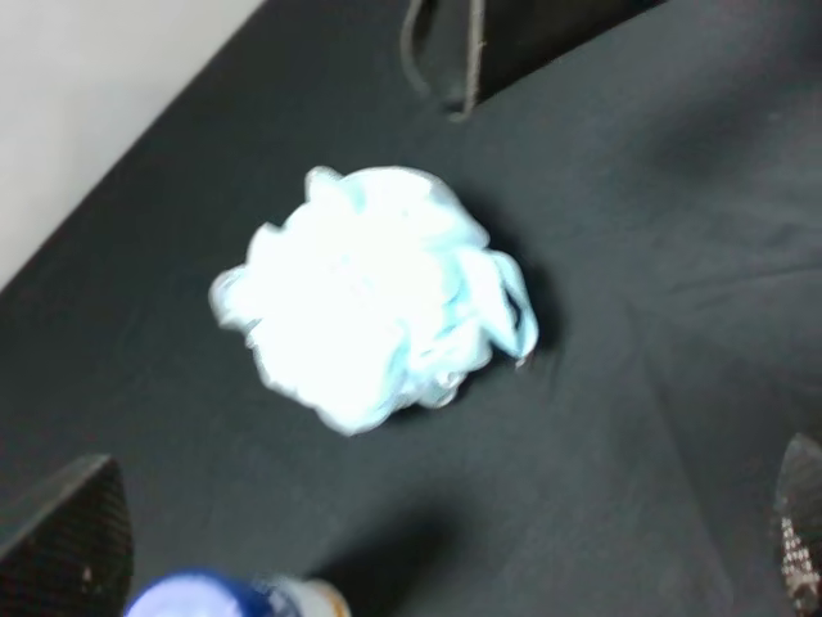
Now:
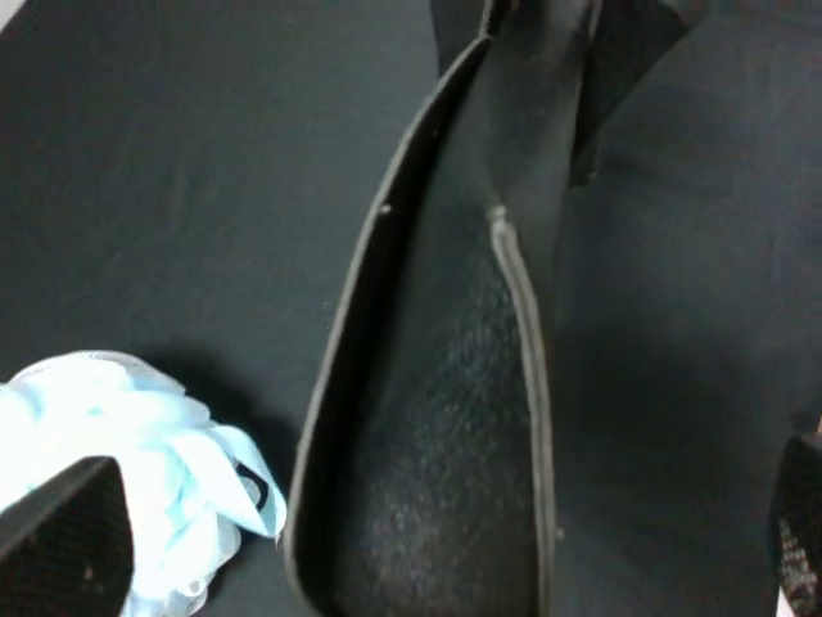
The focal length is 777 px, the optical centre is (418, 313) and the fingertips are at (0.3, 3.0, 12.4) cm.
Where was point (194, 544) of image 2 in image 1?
[457, 343]
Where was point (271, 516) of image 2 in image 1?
[522, 337]
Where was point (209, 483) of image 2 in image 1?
[479, 296]
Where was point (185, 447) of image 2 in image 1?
[465, 260]
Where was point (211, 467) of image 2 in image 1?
[483, 283]
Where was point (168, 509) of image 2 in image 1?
[445, 305]
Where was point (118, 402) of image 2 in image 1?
[420, 211]
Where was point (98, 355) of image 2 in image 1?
[410, 170]
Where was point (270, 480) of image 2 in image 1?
[527, 304]
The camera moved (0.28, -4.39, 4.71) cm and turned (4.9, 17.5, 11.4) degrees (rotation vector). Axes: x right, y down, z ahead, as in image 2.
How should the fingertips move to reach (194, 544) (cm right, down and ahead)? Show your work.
Same point in image 1: (457, 343)
Lens distortion: small
Without the rotation = (457, 343) rotated by (-4.9, -17.5, -11.4) degrees = (228, 428)
Shift in y = 428 - 544 = -116 px
Pixels from centre = 428 - 313 = 115 px
Depth = (focal length * move down - pixels from centre * move ahead) / shift = (777 * (-4.39) - 115 * 4.71) / (-116) = (-3411.03 - 541.65) / (-116) = -3952.68 / (-116) = 34.1 cm
Right of the camera ~ -9.7 cm
Down from the camera ~ 10.0 cm
From the fingertips = (right, down, depth) - fingertips = (-9.7, 10.0, 34.1) - (0.3, 3.0, 12.4) = (-10.0, 7.0, 21.7) cm
Between the fingers? no
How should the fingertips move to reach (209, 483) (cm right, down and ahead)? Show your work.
Same point in image 1: (479, 296)
Lens distortion: small
Without the rotation = (479, 296) rotated by (-4.9, -17.5, -11.4) degrees = (242, 375)
Shift in y = 375 - 483 = -108 px
Pixels from centre = 375 - 313 = 62 px
Depth = (focal length * move down - pixels from centre * move ahead) / shift = (777 * (-4.39) - 62 * 4.71) / (-108) = (-3411.03 - 292.02) / (-108) = -3703.05 / (-108) = 34.3 cm
Right of the camera = (x - centre x) * depth / focal length = (209 - 418) * 34.3 / 777 = -9.2 cm
Down from the camera = (y - centre y) * depth / focal length = (483 - 313) * 34.3 / 777 = 7.5 cm
From the fingertips = (right, down, depth) - fingertips = (-9.2, 7.5, 34.3) - (0.3, 3.0, 12.4) = (-9.5, 4.5, 21.9) cm
Between the fingers? no
